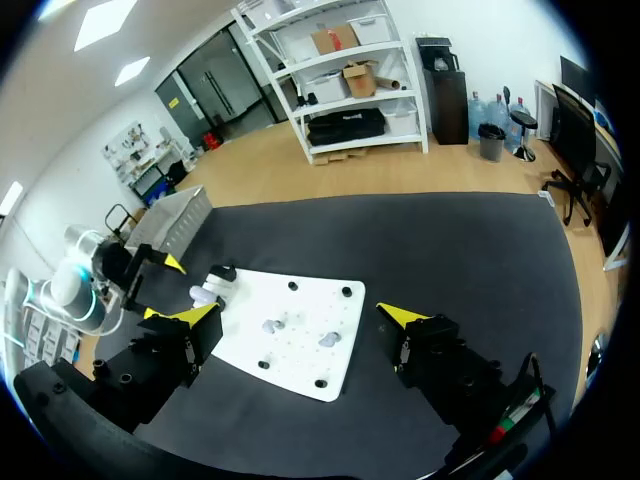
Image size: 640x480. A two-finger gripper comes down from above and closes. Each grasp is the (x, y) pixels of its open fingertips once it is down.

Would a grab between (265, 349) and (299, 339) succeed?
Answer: No

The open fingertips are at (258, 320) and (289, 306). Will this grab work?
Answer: No

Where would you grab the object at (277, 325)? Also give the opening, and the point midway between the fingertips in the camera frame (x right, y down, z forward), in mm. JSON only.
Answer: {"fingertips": [[268, 346], [284, 310]], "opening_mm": 57, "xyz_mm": [-40, 127, 263]}

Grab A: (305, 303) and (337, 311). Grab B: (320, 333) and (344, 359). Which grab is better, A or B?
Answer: B

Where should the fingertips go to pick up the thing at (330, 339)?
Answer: [[324, 335], [344, 353]]

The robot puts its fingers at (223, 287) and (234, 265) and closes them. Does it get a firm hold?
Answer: Yes

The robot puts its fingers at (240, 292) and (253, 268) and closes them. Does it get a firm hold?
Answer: No

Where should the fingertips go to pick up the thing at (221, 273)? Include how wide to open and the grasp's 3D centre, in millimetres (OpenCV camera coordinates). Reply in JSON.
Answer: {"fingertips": [[209, 278], [246, 272]], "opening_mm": 89, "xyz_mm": [-145, 78, 363]}

